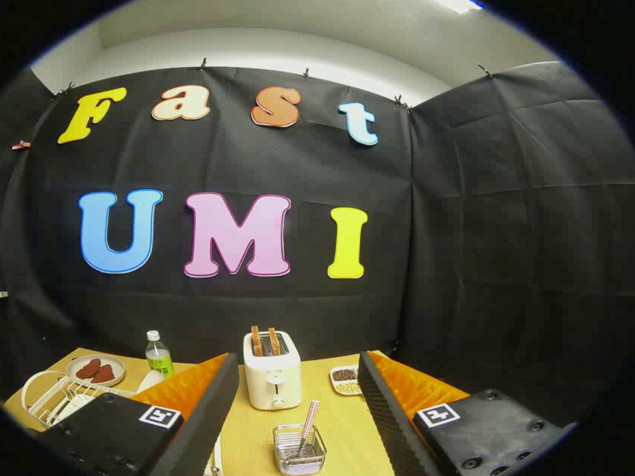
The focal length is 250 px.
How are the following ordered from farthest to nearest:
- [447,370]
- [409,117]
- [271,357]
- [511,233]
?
[409,117] > [447,370] > [511,233] > [271,357]

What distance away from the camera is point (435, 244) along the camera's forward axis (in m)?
0.963

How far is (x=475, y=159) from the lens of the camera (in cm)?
80.3

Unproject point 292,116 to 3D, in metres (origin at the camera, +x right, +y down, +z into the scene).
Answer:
(-0.092, -0.567, 0.879)

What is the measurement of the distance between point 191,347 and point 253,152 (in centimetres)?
80.5

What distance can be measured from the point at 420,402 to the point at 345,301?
85.4cm

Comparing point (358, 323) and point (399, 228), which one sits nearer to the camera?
point (358, 323)

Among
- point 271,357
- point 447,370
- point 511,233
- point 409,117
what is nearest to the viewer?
point 271,357

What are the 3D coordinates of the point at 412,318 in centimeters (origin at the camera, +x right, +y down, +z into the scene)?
(43.5, 40.5, 99.7)

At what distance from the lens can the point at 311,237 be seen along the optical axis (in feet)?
2.857

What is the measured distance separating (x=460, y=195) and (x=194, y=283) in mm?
1053

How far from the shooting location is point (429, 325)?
914mm

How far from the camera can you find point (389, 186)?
3.384 feet

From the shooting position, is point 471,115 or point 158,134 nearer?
point 158,134

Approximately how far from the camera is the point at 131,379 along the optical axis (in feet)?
1.376

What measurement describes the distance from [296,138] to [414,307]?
0.951 meters

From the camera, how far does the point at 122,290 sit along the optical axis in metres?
0.596

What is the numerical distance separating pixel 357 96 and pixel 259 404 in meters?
1.400

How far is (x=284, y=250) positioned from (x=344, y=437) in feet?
2.171

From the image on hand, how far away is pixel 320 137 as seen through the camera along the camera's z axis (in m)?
0.920

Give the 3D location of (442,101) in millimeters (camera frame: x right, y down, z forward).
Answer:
(618, -786, 914)

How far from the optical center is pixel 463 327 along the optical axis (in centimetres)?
78.0

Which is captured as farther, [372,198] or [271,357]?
[372,198]
